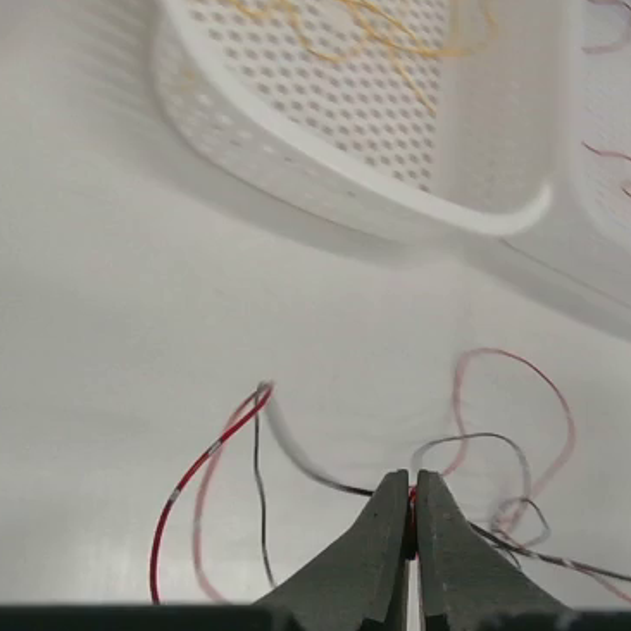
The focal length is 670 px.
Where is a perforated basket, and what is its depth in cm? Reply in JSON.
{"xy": [264, 135], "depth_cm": 30.1}
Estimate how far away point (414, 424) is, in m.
0.414
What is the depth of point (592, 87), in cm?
57.5
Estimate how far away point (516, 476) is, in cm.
45.4
